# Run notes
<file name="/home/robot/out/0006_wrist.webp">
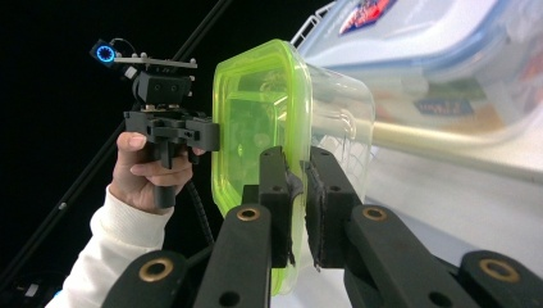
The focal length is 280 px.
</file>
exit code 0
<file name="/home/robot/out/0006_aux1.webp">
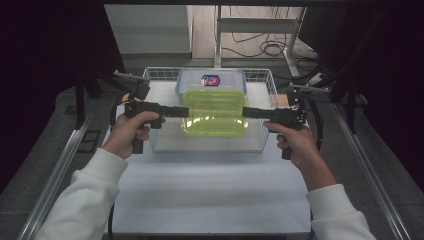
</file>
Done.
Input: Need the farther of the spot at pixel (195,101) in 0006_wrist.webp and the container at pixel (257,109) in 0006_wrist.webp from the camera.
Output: spot at pixel (195,101) in 0006_wrist.webp
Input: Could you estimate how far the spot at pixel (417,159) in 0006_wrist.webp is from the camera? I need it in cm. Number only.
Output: 41.1
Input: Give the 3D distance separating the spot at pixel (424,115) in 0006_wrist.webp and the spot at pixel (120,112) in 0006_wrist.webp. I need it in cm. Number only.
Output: 111.5
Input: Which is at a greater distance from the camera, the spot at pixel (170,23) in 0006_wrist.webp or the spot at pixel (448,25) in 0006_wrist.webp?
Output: spot at pixel (170,23) in 0006_wrist.webp
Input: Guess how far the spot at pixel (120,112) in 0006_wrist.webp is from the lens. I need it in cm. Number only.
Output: 105.5
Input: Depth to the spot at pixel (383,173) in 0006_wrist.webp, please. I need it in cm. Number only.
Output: 44.6
